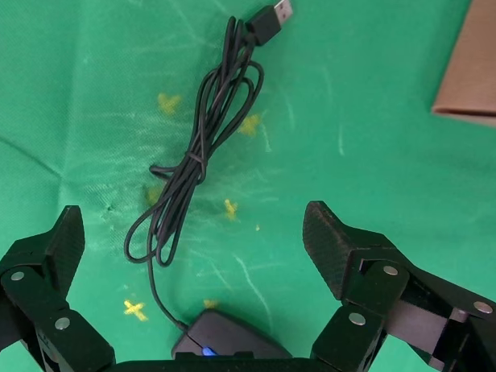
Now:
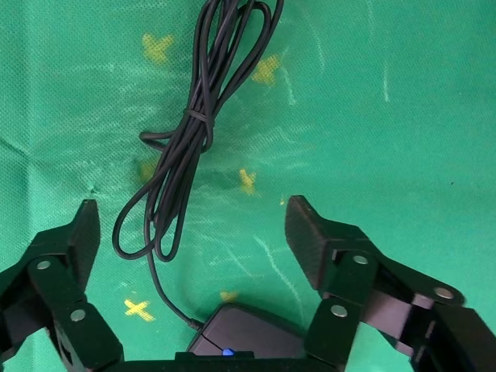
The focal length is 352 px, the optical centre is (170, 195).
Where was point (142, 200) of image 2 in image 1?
[149, 218]
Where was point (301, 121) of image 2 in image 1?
[274, 165]
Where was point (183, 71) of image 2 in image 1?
[186, 122]
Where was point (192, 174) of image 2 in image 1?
[188, 200]
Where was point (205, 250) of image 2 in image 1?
[194, 263]
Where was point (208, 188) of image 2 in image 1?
[199, 213]
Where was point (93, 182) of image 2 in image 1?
[110, 201]
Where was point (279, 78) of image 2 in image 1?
[259, 132]
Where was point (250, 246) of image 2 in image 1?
[230, 262]
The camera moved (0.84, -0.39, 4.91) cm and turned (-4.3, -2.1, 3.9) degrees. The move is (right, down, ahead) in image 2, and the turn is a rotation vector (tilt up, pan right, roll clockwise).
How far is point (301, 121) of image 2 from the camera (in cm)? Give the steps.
Same point in image 1: (274, 165)
Lens distortion: small
With the camera's turn undone = (274, 165) rotated by (4.3, 2.1, -3.9) degrees = (286, 130)
Disparity in x = 286 - 301 = -15 px
Pixels from centre = 286 - 170 = 116 px
Depth = (focal length * move right - pixels from centre * move ahead) / disparity = (352 * 0.84 - 116 * 4.91) / (-15) = (295.68 - 569.56) / (-15) = -273.88 / (-15) = 18.3 cm
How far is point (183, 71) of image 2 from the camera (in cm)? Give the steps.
Same point in image 1: (186, 122)
Lens distortion: small
With the camera's turn undone = (186, 122) rotated by (4.3, 2.1, -3.9) degrees = (193, 92)
Disparity in y = 92 - 71 = 21 px
Pixels from centre = 92 - 195 = -103 px
Depth = (focal length * move down - pixels from centre * move ahead) / disparity = (352 * (-0.39) - (-103) * 4.91) / 21 = (-137.28 - (-505.73)) / 21 = 368.45 / 21 = 17.5 cm
